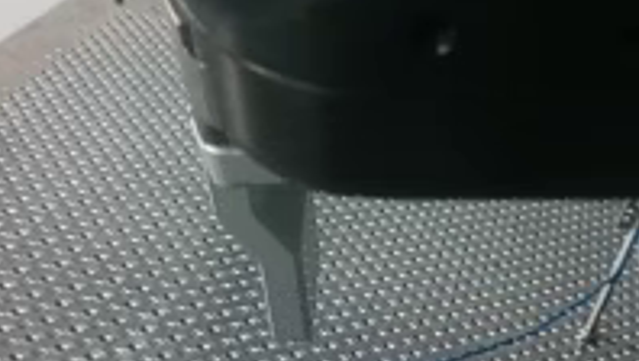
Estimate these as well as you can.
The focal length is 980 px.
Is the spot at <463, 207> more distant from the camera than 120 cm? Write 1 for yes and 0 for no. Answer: 0
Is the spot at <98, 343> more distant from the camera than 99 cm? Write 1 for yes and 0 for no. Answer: 0
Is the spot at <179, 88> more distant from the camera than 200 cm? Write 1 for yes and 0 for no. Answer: 0
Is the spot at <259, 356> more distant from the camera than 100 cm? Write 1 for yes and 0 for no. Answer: 0
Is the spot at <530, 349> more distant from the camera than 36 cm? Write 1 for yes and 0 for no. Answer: 1
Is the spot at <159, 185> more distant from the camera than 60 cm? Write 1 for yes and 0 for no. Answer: 1
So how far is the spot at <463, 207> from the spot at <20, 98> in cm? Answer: 40.3
